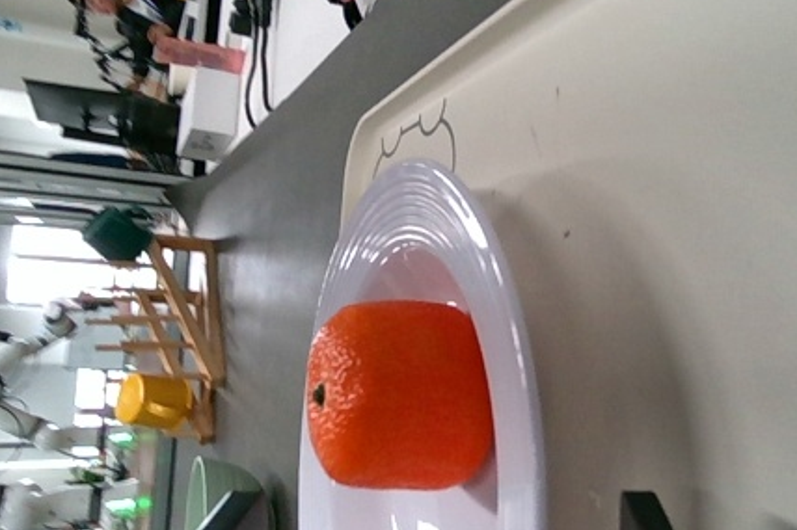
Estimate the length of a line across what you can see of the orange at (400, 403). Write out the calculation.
Physical size ≈ 6.1 cm
Edge pixels: (400, 302), (400, 488)
Size in pixels = 488 − 302 = 186 px
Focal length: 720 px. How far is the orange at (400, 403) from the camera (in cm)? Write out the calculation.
Depth = focal length × physical size / size in pixels = 720 × 6.1 / 186 = 23.6 cm
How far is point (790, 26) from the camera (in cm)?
15.8
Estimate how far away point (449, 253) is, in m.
0.219
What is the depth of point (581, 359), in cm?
21.5
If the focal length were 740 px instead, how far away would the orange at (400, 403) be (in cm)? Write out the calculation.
Depth = focal length × physical size / size in pixels = 740 × 6.1 / 186 = 24.3 cm
